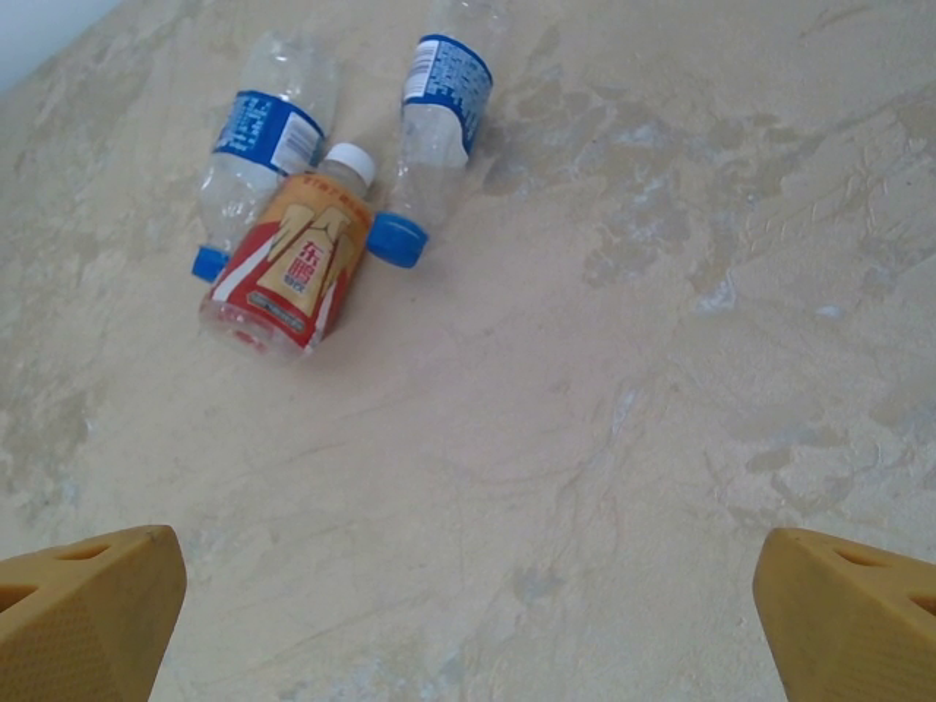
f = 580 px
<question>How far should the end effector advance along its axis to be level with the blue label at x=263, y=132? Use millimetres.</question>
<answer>281 millimetres</answer>
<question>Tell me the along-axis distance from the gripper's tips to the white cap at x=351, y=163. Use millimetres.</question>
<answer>278 millimetres</answer>
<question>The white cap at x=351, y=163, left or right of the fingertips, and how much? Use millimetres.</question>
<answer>70 millimetres left</answer>
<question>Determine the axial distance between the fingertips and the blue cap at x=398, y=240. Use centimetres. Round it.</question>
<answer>22 centimetres</answer>
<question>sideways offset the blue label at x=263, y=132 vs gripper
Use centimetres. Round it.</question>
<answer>12 centimetres left</answer>
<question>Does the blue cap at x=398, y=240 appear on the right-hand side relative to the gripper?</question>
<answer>no</answer>
